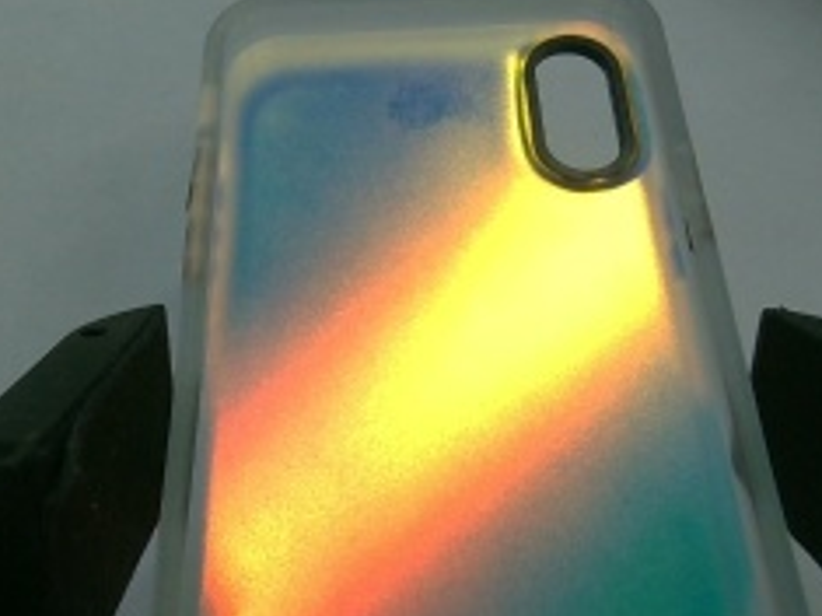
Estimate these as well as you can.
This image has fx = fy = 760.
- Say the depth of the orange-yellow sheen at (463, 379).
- about 3.4in
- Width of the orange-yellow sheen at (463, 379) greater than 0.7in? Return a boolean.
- true
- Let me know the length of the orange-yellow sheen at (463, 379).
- about 2.7in
